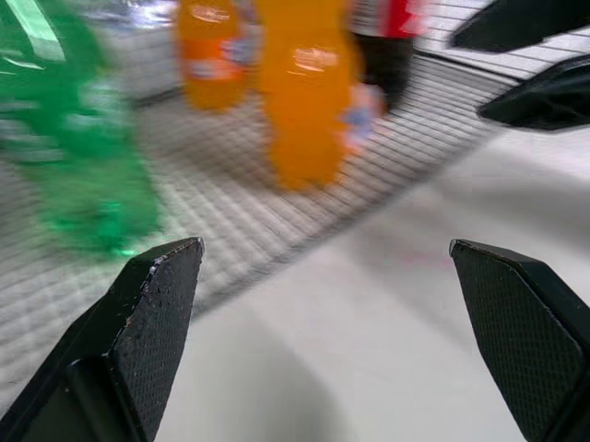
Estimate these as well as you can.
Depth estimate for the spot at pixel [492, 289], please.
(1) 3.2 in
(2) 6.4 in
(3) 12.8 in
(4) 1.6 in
(1)
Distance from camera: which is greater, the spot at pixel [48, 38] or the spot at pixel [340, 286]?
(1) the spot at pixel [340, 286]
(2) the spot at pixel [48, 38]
(1)
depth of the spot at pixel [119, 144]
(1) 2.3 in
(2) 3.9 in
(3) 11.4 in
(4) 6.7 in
(4)
